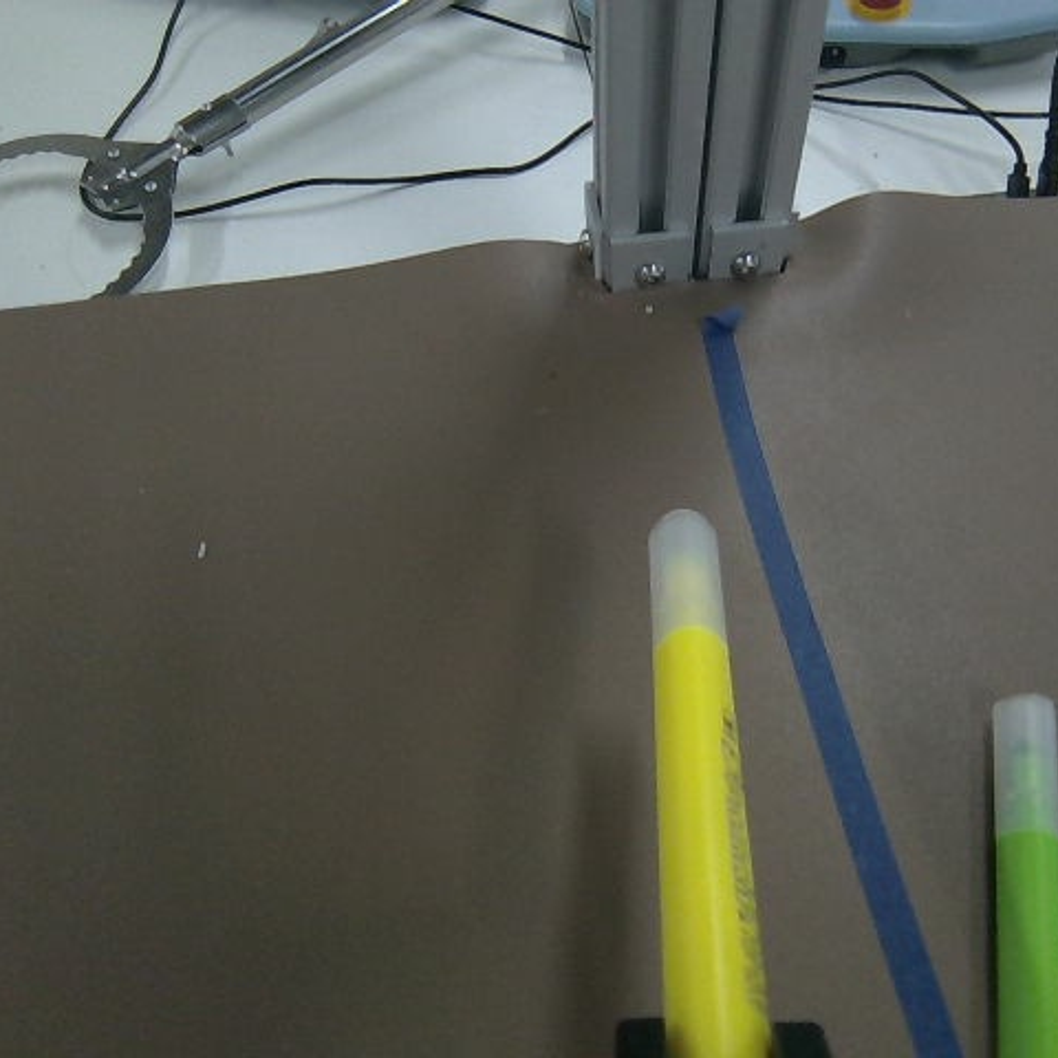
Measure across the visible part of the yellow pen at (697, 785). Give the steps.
Actual size ≈ 1.5 cm
Opposite edges: (657, 788), (738, 783)
Apparent size = √((738 − 657)² + (788 − 783)²) = 81 px
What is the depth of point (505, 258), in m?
0.35
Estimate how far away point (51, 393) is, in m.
0.32
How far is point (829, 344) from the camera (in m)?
0.34
